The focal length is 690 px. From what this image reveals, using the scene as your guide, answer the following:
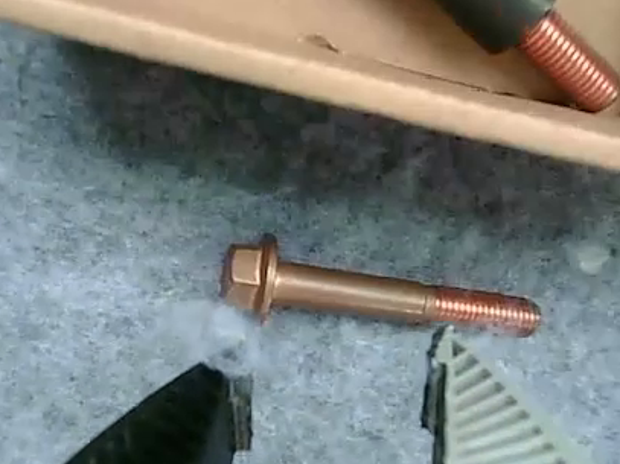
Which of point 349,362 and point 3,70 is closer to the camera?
point 3,70

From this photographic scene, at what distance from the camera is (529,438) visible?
0.101 meters

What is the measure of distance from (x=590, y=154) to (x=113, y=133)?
0.094 metres

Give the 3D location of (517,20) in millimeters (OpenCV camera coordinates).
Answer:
(38, -39, 130)

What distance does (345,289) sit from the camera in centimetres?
15.4

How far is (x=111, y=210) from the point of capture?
0.151m

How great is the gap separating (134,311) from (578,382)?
0.110 metres

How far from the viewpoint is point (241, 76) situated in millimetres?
96

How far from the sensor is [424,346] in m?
0.167

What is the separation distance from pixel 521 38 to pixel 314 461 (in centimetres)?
11.1

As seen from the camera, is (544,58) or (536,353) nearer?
(544,58)

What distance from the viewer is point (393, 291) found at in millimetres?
156

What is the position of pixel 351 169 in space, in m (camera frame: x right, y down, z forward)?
(0.009, -0.014, 0.153)

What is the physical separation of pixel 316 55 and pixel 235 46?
0.017 metres

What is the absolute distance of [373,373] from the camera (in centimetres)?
16.8

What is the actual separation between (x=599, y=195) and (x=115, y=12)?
11.5cm

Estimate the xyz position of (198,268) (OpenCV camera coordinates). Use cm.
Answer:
(-2.6, 0.8, 15.7)

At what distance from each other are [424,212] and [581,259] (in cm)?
3.9

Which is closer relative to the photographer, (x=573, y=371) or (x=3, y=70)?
(x=3, y=70)

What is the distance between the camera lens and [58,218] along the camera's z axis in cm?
15.1

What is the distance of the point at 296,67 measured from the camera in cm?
9.6
